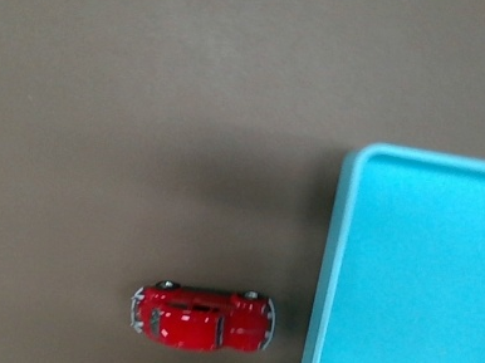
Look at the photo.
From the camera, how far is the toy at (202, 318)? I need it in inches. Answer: 14.4 inches
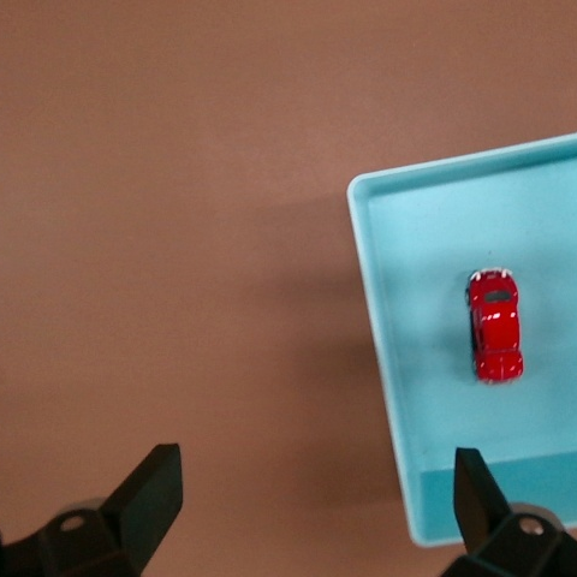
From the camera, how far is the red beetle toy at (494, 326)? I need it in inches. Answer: 16.7 inches
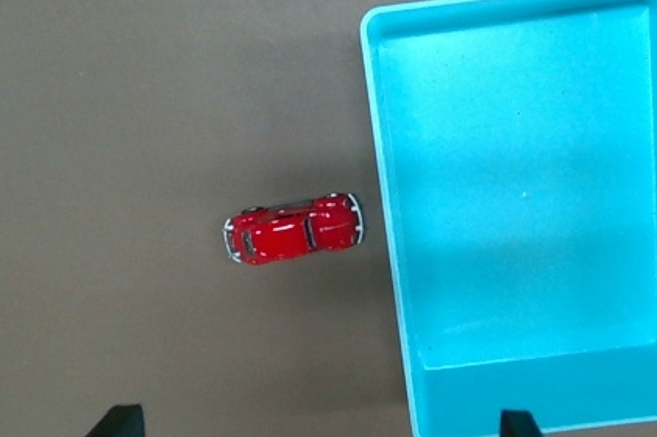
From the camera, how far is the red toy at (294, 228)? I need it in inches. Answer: 18.7 inches
